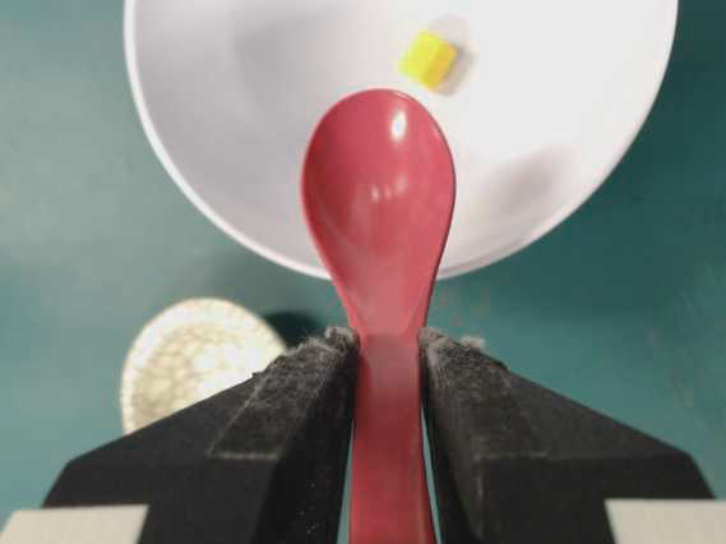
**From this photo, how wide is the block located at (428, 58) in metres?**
0.014

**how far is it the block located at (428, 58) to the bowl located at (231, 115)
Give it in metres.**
0.064

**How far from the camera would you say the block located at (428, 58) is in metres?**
0.259

